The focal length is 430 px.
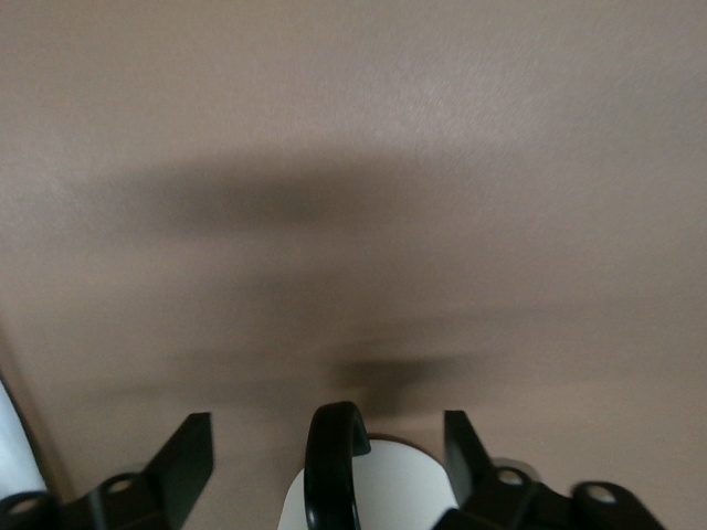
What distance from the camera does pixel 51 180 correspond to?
0.592 ft

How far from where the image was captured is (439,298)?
18.8 centimetres

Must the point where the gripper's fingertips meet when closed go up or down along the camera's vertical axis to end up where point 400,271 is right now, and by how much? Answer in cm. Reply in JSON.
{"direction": "up", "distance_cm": 5.8}

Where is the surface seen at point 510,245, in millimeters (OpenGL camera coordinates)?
(66, 9, -181)

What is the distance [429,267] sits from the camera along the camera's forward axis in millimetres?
185

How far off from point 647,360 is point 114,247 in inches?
9.60

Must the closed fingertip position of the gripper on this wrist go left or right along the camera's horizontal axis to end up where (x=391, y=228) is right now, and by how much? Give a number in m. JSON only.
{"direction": "right", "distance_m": 0.026}

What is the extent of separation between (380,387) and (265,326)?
0.060 meters

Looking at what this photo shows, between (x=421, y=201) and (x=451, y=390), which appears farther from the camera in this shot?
(x=451, y=390)

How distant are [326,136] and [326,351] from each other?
0.094 meters

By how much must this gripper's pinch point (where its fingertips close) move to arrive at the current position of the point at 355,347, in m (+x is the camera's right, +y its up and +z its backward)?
(0.010, 0.023, -0.031)

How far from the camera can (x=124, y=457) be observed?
0.212 meters

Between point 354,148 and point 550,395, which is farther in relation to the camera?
point 550,395

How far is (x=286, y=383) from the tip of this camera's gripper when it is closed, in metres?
0.043

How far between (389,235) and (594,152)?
8.9 centimetres

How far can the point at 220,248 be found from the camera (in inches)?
7.30

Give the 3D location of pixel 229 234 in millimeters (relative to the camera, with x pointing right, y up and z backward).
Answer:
(-55, 14, -184)

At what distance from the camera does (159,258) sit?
0.187 metres

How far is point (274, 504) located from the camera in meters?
0.217

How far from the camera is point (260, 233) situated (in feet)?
0.602

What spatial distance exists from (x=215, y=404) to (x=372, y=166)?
0.133 meters

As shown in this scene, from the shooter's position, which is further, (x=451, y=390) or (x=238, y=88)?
(x=451, y=390)

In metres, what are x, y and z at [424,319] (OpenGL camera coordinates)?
(0.031, -0.024, -0.191)

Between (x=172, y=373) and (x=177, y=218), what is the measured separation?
7.4 cm

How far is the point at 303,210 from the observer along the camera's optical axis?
0.181 metres
